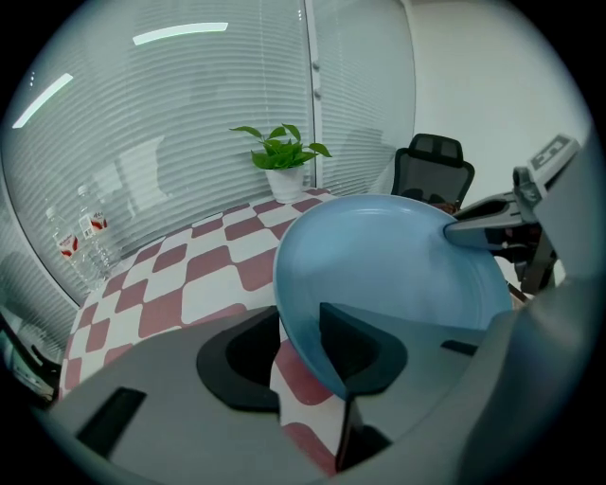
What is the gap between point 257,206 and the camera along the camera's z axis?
0.39 metres

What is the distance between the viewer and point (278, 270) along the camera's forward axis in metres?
0.12

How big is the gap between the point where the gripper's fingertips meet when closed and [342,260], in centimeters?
6.2

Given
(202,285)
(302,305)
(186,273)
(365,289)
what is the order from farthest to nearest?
(186,273)
(202,285)
(365,289)
(302,305)

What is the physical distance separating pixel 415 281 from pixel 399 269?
23 mm

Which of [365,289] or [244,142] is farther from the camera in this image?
[244,142]

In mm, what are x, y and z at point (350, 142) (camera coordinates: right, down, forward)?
(220, -435, 549)

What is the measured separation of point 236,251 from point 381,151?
92.7cm

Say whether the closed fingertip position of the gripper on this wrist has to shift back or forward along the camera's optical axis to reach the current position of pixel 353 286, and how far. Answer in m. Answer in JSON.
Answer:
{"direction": "forward", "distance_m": 0.028}

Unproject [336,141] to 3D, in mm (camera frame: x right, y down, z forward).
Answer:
(141, -398, 504)

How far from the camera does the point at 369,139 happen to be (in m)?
0.60

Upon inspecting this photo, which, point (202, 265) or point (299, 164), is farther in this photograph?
point (299, 164)

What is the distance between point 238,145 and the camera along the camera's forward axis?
34.0 centimetres

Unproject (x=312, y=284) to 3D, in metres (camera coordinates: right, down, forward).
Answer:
(0.011, 0.043, 0.131)

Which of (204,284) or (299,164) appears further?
(299,164)

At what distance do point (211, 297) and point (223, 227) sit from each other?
0.619 feet

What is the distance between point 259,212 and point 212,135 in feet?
0.81

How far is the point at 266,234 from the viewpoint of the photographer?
0.27 metres

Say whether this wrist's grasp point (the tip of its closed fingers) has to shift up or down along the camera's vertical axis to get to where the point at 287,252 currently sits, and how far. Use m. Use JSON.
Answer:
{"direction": "up", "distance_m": 0.041}

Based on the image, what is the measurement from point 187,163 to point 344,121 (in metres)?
0.58

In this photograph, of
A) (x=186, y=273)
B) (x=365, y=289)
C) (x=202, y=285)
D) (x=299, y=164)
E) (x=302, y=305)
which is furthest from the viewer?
(x=299, y=164)

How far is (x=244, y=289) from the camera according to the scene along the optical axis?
171 mm

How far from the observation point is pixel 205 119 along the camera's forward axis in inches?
10.08

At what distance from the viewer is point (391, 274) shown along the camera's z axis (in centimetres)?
14.5

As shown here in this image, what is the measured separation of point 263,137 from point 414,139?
90.8cm

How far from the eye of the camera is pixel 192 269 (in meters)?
0.20

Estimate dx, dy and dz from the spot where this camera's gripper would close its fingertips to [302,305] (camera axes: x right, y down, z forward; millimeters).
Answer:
(-7, 4, 6)
